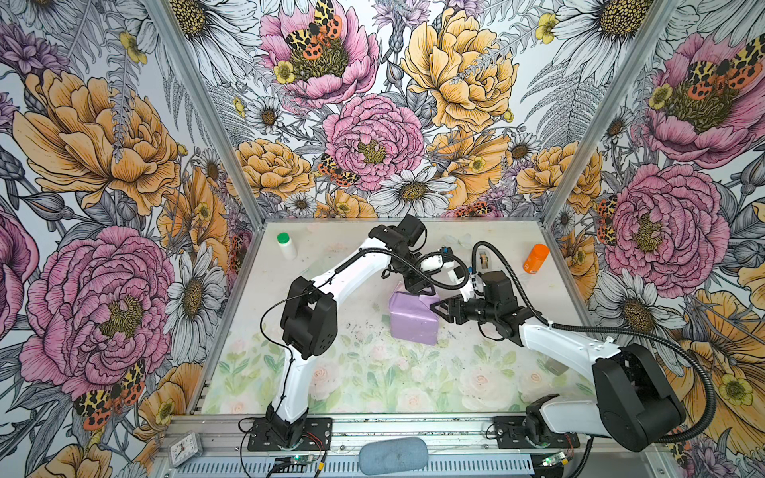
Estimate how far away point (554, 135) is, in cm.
101.7
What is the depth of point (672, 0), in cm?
71.7
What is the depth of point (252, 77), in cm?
87.5
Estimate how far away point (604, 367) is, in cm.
44.5
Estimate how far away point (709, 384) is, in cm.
41.7
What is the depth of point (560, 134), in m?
1.012
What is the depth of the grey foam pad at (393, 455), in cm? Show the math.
Physical size ≈ 16.2 cm
Opposite edges: (358, 460), (428, 450)
Size in the image = sqrt((428 - 358)^2 + (460 - 450)^2) = 71 px
Focal length ≈ 300 px
Distance = focal length * physical size / size in the image = 300 * 16.2 / 71 = 68.5 cm
